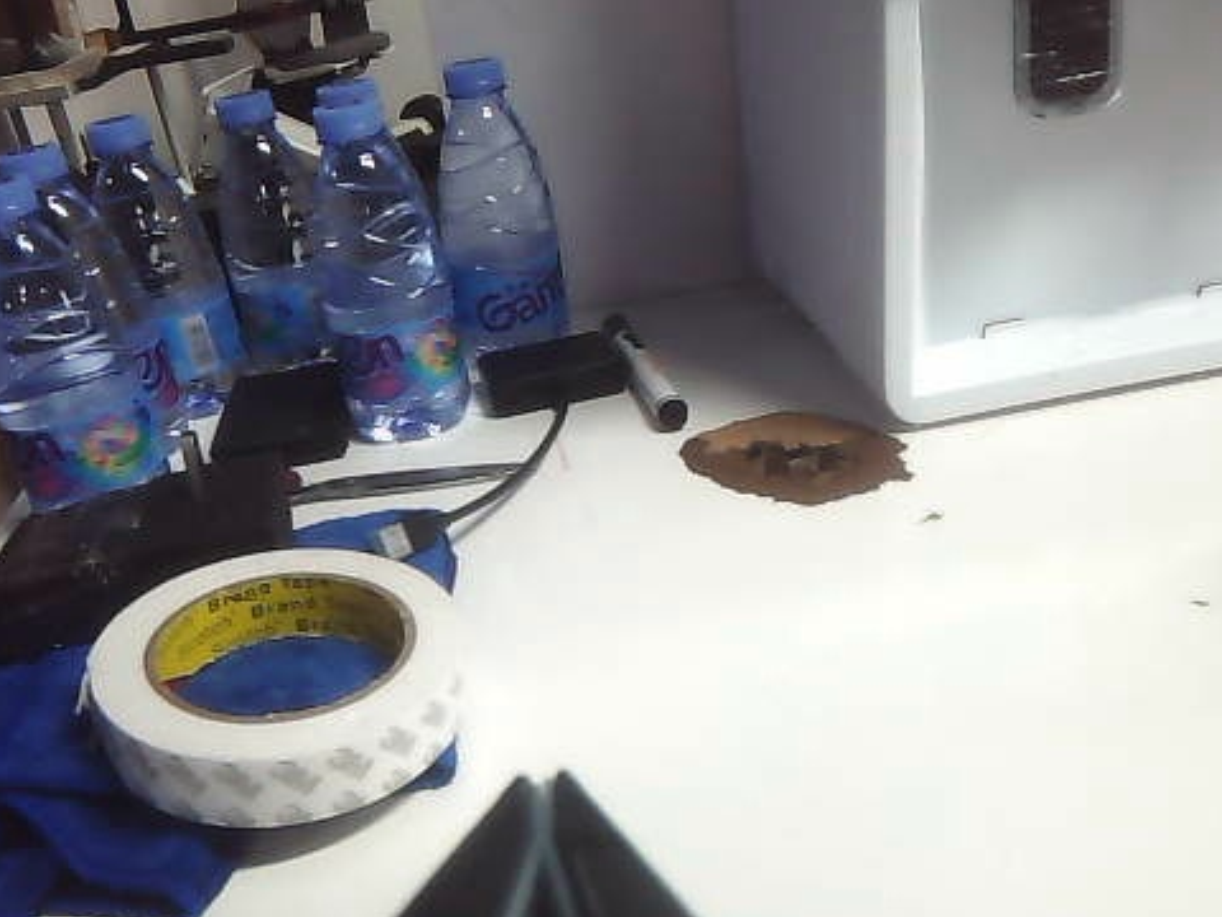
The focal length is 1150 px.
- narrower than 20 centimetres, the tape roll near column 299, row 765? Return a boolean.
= True
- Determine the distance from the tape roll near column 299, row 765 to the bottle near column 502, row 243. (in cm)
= 39.8
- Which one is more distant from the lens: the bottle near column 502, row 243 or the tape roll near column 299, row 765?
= bottle
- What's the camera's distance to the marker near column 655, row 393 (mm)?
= 580
